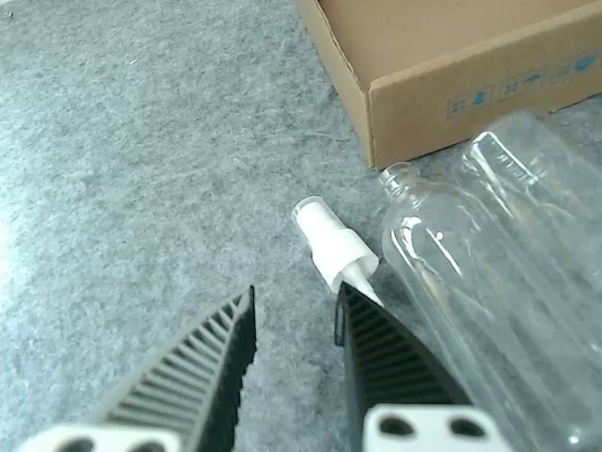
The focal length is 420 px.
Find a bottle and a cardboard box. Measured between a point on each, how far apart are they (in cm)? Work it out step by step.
Bottle: at (513, 344), depth ~ 15.0 cm
Cardboard box: at (425, 72), depth ~ 15.5 cm
Offset across the image ~ 10.1 cm
Depth offset = 15.5 - 15.0 = 0.5 cm
Straight-line distance = sqrt(offset across the image**2 + depth offset**2) = sqrt(10.1**2 + 0.5**2) = 10.1 cm
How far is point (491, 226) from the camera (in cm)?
16.8
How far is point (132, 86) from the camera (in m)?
0.298
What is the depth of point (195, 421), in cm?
7.9
